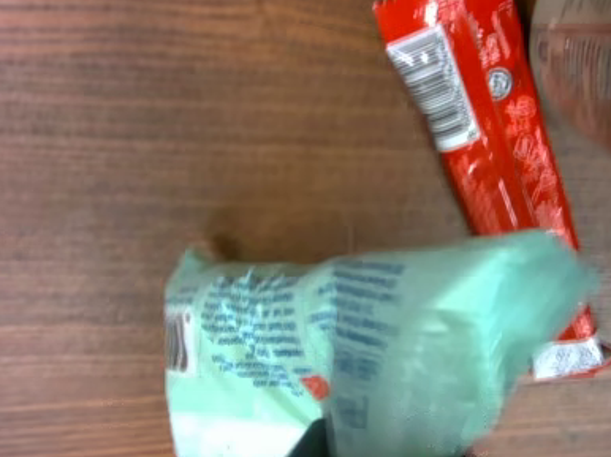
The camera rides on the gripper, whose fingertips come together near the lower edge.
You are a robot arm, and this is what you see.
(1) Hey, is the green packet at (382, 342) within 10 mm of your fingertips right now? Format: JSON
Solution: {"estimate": false}
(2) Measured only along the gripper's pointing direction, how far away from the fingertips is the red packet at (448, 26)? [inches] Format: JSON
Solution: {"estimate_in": 3.0}
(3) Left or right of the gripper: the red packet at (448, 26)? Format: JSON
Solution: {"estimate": "right"}
